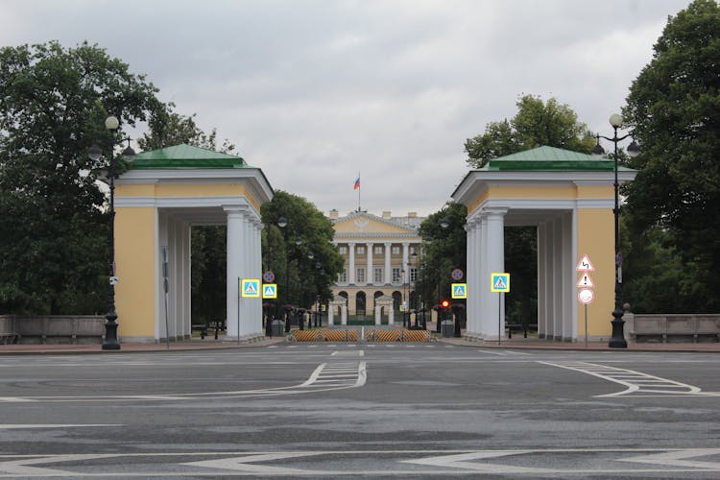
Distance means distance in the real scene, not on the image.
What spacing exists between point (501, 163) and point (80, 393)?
121 ft

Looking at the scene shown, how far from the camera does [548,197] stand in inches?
2019

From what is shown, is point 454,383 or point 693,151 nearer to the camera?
point 454,383

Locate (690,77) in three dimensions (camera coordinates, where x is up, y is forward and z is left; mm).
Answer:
(7868, 51344, -15992)

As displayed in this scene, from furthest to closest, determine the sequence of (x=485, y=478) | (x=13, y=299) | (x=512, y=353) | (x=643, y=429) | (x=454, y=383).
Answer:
1. (x=13, y=299)
2. (x=512, y=353)
3. (x=454, y=383)
4. (x=643, y=429)
5. (x=485, y=478)

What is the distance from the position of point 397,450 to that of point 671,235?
48597 mm

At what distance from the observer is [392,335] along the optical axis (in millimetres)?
62875

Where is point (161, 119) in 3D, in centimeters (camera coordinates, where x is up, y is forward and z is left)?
(593, 5228, 976)

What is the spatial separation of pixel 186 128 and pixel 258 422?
66952mm

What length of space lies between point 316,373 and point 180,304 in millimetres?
36962

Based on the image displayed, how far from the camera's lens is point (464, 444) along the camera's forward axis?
413 inches

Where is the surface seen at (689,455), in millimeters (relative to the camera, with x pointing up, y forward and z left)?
(-1933, 9523, -2958)

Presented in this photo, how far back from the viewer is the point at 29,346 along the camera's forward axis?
43938 millimetres

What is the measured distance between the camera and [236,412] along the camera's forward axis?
13.9 metres

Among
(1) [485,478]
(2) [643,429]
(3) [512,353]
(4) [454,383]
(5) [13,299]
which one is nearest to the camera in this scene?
(1) [485,478]

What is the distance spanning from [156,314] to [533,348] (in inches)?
723

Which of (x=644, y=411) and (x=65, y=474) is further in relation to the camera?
(x=644, y=411)

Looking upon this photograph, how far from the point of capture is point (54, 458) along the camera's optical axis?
961 cm

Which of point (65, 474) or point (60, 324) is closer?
point (65, 474)

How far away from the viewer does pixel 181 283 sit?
2331 inches

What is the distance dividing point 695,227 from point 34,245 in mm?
31210

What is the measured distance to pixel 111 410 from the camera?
46.6ft

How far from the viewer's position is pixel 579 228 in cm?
5106
